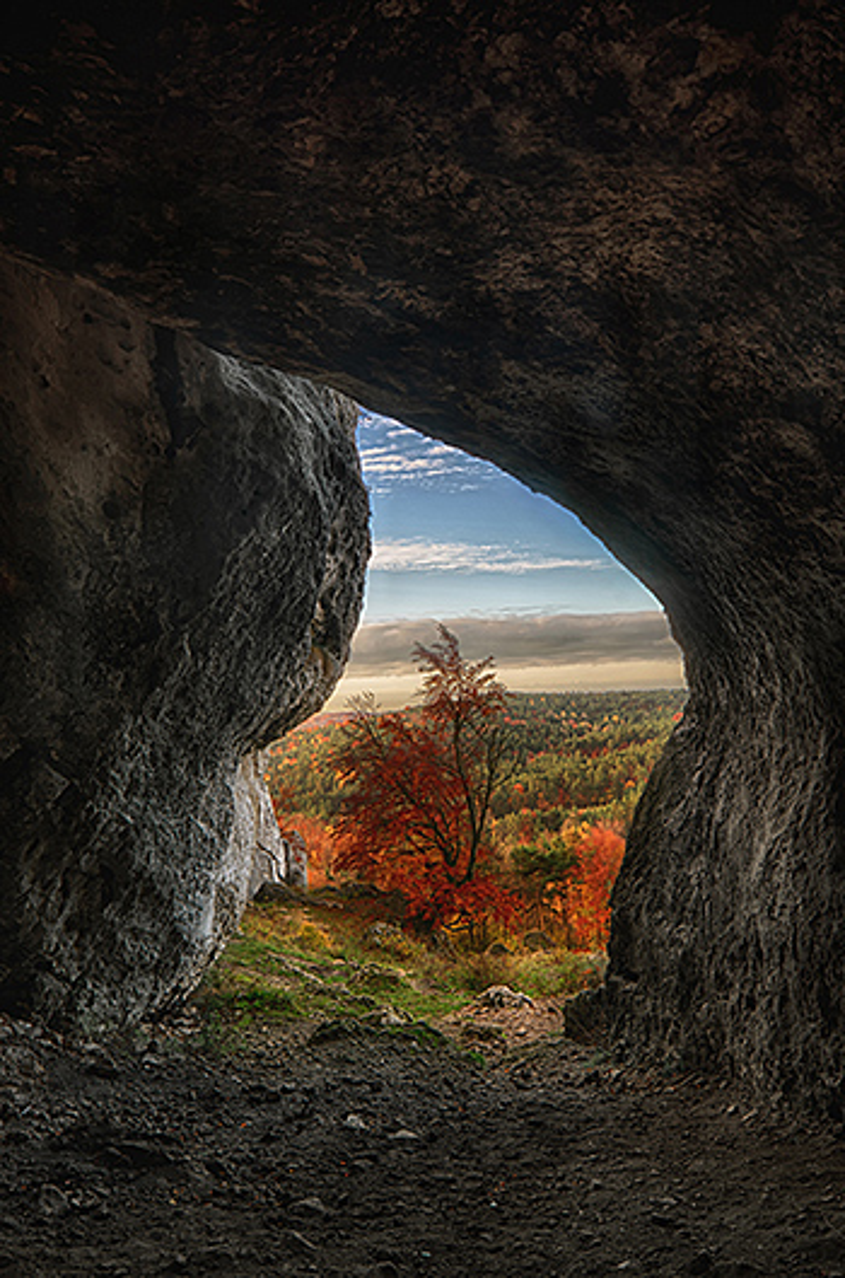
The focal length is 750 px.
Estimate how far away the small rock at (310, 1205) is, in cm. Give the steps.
Edges: (290, 1205), (326, 1207)
True span ≈ 17.6 cm
Apparent span = √((326 − 290)² + (1207 − 1205)²) = 36 px
Depth = focal length × true span / apparent span = 750 × 17.6 / 36 = 366.7 cm
